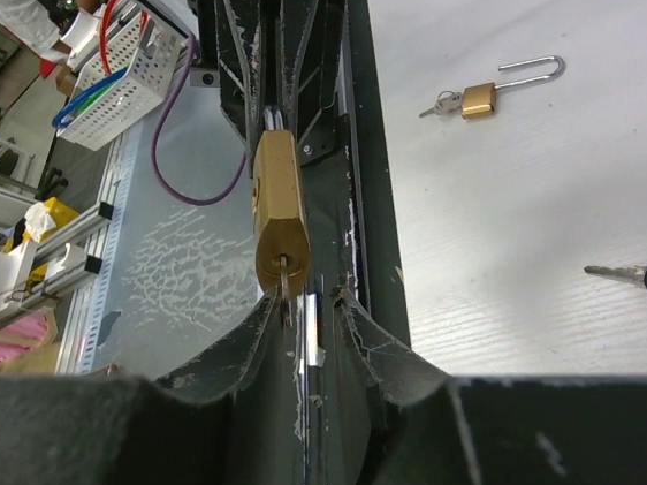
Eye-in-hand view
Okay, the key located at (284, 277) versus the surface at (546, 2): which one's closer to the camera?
That would be the key located at (284, 277).
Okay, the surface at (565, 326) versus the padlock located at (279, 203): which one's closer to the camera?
That would be the padlock located at (279, 203).
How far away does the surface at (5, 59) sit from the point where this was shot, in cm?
The camera is 464.3 centimeters from the surface at (5, 59).
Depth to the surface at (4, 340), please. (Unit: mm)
Around 2517 millimeters.
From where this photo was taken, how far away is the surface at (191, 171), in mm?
Maybe 681 millimeters.
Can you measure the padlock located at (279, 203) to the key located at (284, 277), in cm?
About 2.3 centimeters.
